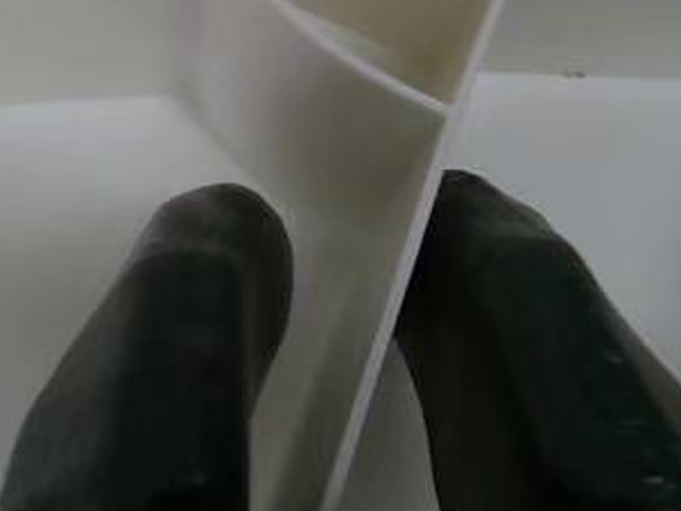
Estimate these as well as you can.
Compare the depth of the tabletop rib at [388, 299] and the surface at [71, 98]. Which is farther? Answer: The surface at [71, 98]
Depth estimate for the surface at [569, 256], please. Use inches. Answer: Approx. 2.9 in
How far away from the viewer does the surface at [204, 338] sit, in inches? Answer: Approx. 2.6 in
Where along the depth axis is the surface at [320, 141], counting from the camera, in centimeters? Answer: Approx. 10.4 cm
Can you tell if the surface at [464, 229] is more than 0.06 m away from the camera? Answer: Yes
